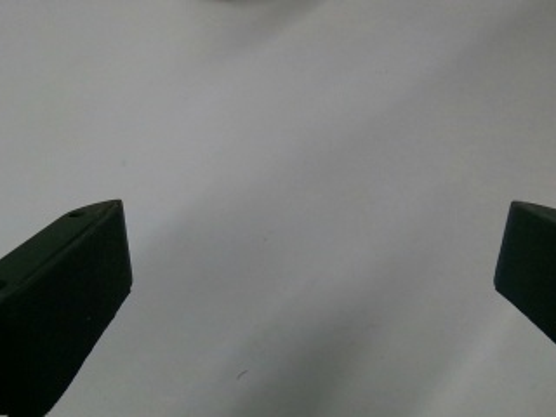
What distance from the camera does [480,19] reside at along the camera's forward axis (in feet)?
0.717

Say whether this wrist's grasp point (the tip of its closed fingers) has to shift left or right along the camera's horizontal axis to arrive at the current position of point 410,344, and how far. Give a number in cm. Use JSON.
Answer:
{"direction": "right", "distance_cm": 3.9}

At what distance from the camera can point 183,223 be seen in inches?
6.67

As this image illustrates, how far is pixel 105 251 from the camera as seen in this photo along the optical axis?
0.079 metres

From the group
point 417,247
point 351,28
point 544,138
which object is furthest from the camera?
point 351,28

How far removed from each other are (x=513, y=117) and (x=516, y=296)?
13.3 cm

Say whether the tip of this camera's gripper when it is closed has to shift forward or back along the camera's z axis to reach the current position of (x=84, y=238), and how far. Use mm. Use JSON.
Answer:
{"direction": "back", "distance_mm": 40}

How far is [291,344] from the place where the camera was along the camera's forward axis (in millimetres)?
144

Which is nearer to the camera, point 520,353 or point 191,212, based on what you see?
point 520,353

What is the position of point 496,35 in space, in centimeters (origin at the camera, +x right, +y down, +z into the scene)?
(12.5, -9.9, 21.2)

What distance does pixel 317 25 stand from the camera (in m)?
0.222

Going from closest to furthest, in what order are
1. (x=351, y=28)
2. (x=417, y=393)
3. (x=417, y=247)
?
(x=417, y=393) < (x=417, y=247) < (x=351, y=28)

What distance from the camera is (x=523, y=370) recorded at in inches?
5.34

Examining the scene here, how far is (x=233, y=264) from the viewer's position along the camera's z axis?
159 mm

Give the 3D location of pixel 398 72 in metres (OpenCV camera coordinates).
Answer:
(0.066, -0.074, 0.203)

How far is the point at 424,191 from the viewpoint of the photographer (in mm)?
170

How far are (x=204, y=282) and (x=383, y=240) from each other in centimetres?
7.8

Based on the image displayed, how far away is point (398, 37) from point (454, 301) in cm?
15.1

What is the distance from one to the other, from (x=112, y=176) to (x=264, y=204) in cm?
7.6

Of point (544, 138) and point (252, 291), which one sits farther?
point (544, 138)

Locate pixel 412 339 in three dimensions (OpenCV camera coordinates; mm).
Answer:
(51, 50, 143)

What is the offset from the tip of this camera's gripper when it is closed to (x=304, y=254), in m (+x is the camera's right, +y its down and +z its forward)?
(0.000, 0.012, 0.047)

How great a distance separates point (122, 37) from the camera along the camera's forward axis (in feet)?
0.741

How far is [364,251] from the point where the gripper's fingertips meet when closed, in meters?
0.053

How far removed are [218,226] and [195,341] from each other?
0.160 feet

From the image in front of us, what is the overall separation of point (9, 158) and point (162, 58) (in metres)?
0.095

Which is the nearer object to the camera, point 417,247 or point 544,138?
point 417,247
